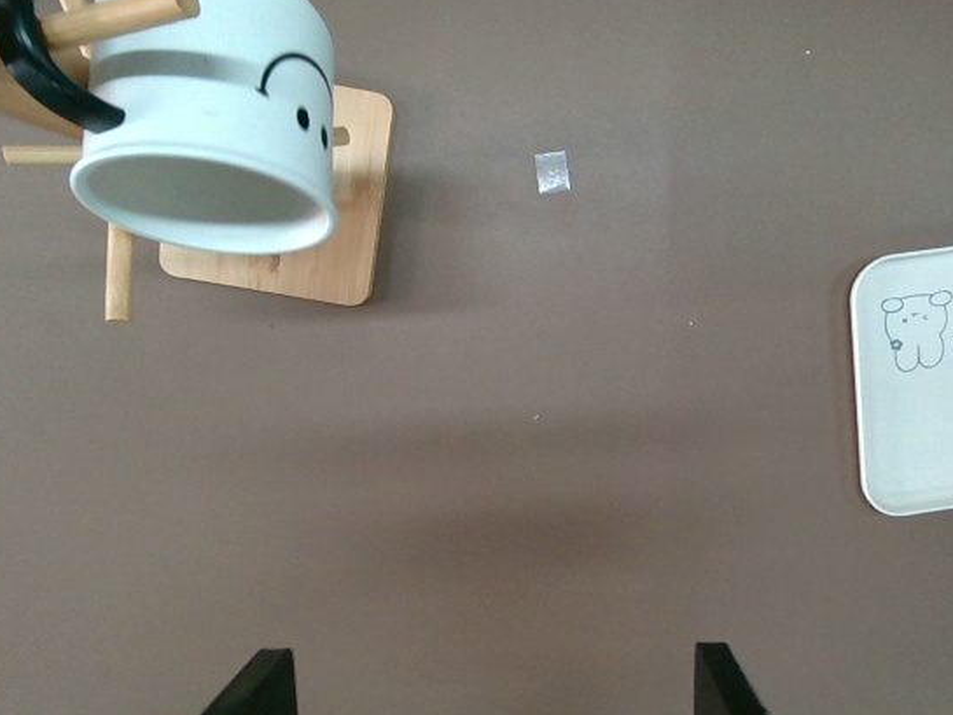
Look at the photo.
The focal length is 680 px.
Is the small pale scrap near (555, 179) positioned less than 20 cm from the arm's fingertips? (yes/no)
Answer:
No
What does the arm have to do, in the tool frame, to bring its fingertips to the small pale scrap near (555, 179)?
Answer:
Right 2.0 cm; up 20.4 cm; forward 37.9 cm
